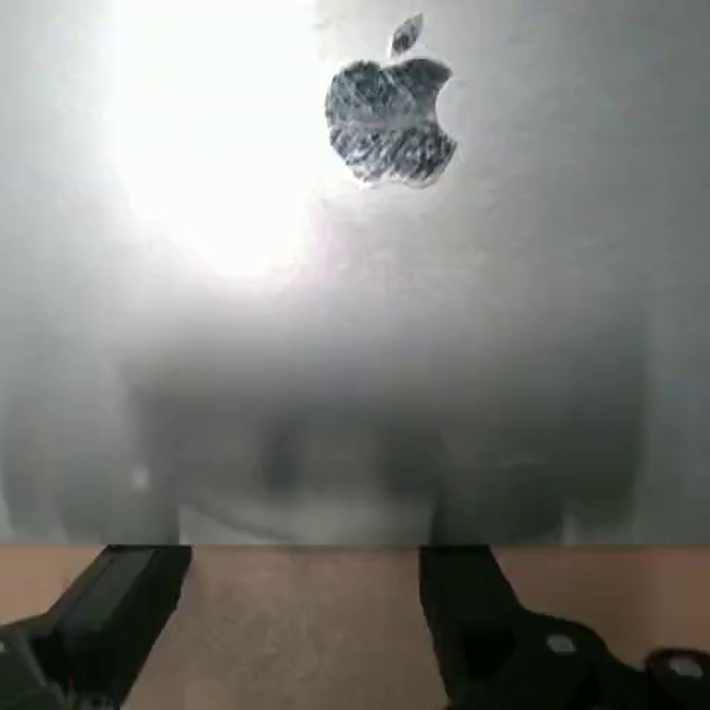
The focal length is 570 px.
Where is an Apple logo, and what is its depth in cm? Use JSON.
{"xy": [386, 136], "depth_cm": 14.5}
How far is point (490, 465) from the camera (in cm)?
15.6
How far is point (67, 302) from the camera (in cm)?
15.2
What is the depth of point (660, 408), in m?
0.154
